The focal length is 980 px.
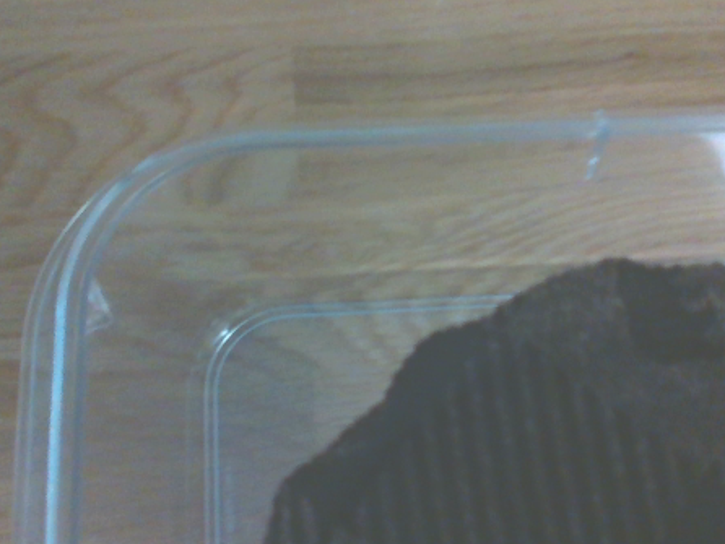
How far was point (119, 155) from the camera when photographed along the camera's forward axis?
28.1 centimetres

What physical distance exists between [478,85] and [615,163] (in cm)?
4.6

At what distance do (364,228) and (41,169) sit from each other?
93 mm

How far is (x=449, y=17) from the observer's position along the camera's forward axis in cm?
30.0

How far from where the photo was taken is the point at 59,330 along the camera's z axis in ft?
0.613

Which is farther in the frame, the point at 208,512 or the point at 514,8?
the point at 514,8

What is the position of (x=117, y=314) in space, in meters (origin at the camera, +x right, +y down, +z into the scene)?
(-0.065, 0.011, 0.263)

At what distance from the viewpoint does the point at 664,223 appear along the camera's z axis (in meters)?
0.277

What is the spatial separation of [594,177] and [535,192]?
18 millimetres

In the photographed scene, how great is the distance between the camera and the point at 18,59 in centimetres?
29.1

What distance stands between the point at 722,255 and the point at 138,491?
0.169 meters

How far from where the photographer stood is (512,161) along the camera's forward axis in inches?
11.14

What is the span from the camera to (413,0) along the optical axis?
30.1 cm

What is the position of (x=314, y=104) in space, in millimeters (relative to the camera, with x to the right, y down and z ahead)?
(-14, -49, 288)

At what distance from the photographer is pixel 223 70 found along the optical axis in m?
0.292

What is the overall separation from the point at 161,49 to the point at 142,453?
0.394 ft

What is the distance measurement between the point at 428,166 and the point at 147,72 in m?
0.087

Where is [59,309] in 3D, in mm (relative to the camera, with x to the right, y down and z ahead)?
(-57, 7, 188)

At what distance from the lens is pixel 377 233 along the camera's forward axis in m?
0.274
